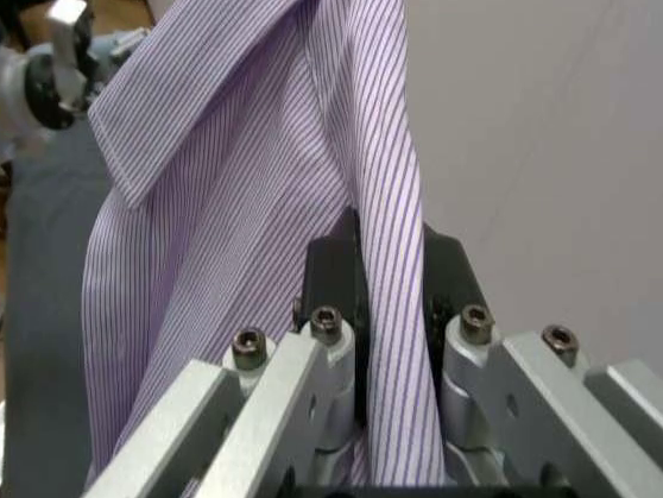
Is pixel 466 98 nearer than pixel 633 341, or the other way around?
pixel 633 341

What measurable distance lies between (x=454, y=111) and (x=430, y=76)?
0.315 feet

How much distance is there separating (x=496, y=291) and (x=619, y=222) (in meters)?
0.209

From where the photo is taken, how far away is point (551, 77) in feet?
2.119

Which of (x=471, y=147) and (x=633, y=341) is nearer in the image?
(x=633, y=341)

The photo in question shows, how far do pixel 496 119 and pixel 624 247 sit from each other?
275mm

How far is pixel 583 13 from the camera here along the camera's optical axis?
2.004 feet

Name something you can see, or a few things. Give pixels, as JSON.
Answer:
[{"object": "striped cloth", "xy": [379, 249]}]

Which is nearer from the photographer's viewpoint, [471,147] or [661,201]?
[661,201]

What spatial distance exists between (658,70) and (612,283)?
0.238 meters

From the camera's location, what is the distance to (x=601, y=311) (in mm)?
573

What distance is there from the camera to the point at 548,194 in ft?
2.107

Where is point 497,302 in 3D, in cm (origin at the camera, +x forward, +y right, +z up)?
(69.6, 30.3, -7.3)

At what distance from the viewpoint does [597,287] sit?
1.904ft

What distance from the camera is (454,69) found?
2.622ft

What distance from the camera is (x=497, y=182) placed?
712 millimetres

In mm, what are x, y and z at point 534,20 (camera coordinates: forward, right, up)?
(675, 365, 308)

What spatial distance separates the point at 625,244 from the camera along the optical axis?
555 millimetres
